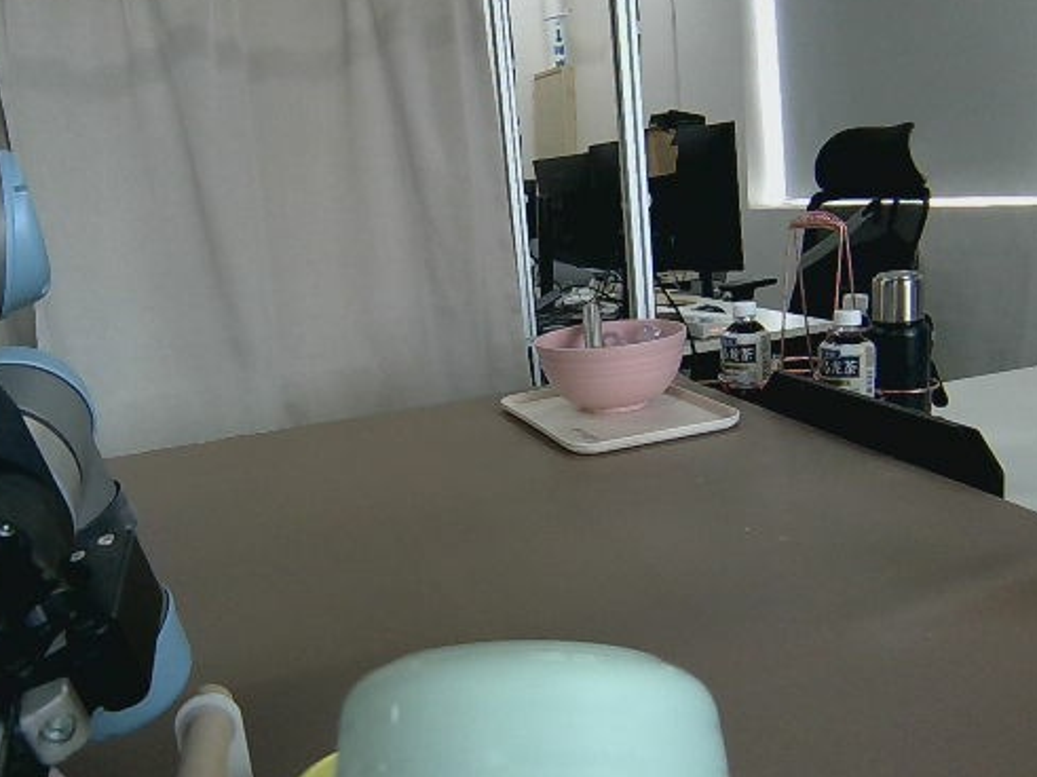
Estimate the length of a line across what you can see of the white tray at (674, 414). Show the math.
Actual size ≈ 25.7 cm
Edge pixels: (524, 420), (736, 420)
Size in the image = 736 - 524 = 212 px
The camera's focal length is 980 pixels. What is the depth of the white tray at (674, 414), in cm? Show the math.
Depth = focal length * actual size / size in the image = 980 * 25.7 / 212 = 118.8 cm
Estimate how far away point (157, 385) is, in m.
1.927
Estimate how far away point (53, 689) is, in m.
0.266
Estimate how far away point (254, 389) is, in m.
1.961
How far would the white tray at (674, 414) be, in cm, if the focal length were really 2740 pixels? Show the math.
Depth = focal length * actual size / size in the image = 2740 * 25.7 / 212 = 332.2 cm
